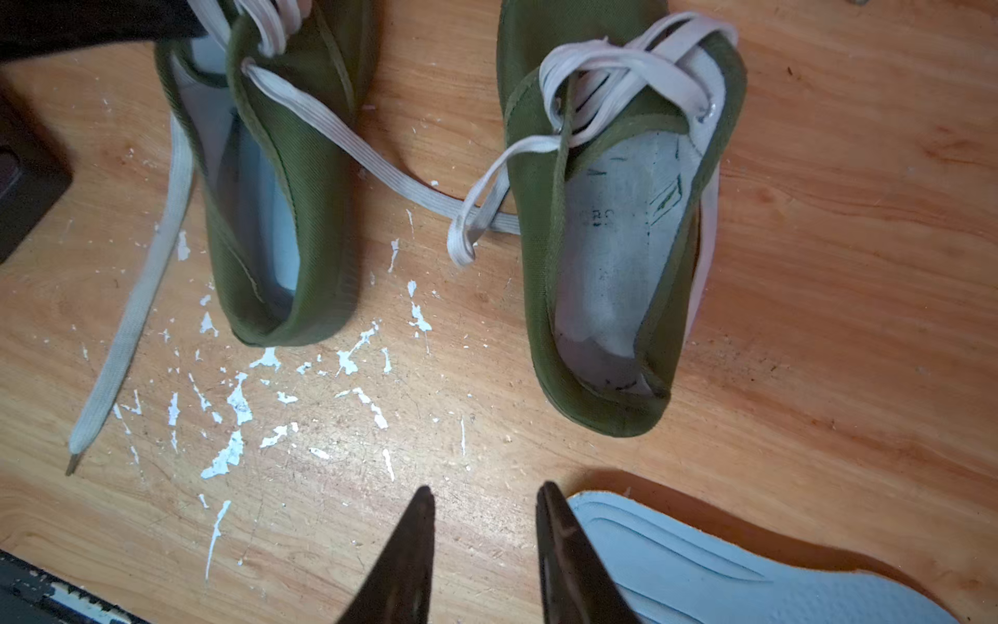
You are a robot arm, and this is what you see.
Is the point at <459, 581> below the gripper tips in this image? Yep.
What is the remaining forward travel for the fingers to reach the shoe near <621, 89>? About 3.9 inches.
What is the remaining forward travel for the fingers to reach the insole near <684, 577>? About 2.1 inches.
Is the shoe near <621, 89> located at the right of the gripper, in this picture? yep
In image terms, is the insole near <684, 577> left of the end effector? nope
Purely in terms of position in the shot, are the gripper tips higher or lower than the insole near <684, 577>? Higher.
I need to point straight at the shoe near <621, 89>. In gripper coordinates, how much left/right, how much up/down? 2.1 inches right / 3.8 inches up.
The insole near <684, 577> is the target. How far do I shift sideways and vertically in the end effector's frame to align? 4.4 inches right / 5.3 inches down.
